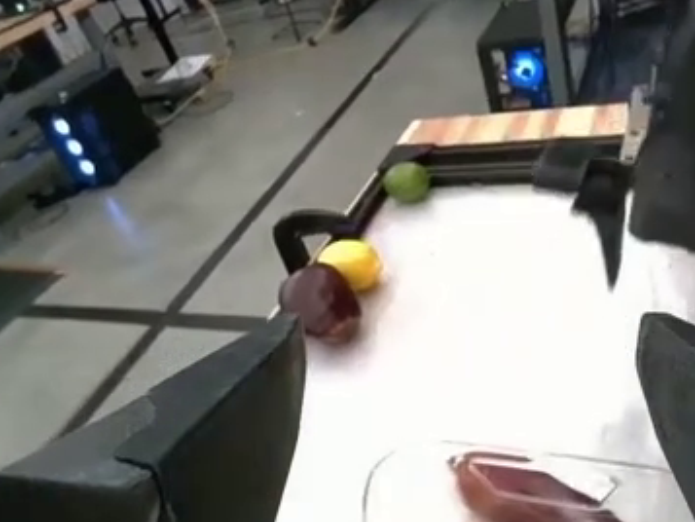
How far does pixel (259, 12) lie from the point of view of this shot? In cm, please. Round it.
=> About 564 cm
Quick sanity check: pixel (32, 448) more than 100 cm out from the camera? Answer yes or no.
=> Yes
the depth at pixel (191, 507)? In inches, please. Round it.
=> About 3 in
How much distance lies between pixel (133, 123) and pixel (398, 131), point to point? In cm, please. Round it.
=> About 160 cm
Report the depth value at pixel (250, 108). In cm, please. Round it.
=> About 392 cm
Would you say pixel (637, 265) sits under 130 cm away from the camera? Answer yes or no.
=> Yes
